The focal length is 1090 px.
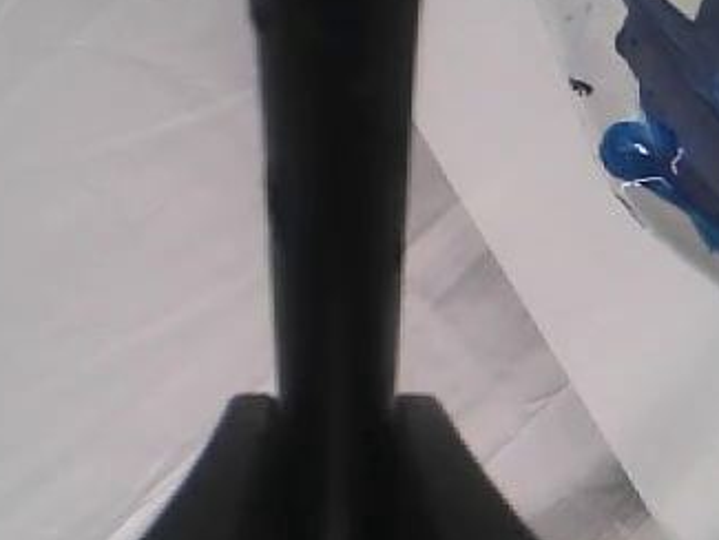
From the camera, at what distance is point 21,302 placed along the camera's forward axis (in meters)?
0.596

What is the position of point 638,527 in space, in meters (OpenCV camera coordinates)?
(0.270, 0.248, 1.098)

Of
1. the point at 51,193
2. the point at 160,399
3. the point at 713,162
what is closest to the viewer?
the point at 713,162

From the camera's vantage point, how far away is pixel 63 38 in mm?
521

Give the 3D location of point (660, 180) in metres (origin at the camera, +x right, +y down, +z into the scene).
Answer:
(0.083, -0.025, 0.302)

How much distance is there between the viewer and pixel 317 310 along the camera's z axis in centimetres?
9.3

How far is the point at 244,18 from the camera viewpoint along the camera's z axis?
0.566m

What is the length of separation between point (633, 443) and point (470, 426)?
14.4 cm

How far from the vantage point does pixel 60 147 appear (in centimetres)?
55.4

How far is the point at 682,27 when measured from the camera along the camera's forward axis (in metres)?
0.232

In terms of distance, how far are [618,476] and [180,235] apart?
57.6 centimetres

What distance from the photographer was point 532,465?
970mm

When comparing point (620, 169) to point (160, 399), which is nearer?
point (620, 169)

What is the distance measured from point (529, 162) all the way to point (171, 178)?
23.5 cm

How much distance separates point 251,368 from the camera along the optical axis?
0.717 meters

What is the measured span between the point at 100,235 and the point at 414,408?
0.506 m

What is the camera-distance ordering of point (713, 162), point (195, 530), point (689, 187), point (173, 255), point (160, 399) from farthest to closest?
point (160, 399)
point (173, 255)
point (689, 187)
point (713, 162)
point (195, 530)

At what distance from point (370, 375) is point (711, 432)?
1.548 feet

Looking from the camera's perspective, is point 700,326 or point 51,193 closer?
point 700,326

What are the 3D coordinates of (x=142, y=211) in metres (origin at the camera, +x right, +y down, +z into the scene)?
(-0.121, -0.033, 0.602)

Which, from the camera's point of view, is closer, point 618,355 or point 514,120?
point 514,120

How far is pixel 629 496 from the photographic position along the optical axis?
1072mm

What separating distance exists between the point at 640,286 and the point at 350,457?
0.354 metres
